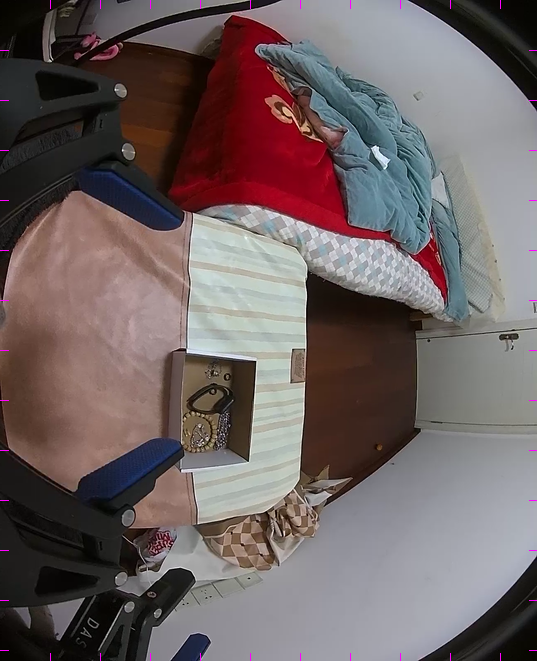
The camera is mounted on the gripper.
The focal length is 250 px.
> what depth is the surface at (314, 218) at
56.2 cm
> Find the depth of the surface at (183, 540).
61.5 cm
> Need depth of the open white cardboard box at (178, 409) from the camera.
34.1 cm
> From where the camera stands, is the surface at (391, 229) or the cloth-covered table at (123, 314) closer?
The cloth-covered table at (123, 314)
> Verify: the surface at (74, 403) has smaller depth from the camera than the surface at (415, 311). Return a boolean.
True
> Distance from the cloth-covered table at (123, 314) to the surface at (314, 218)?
47.4 cm
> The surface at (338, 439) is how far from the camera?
132.6 cm
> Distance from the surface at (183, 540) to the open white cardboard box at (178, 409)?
67.0 cm
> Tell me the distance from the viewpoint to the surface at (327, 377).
129.2 cm
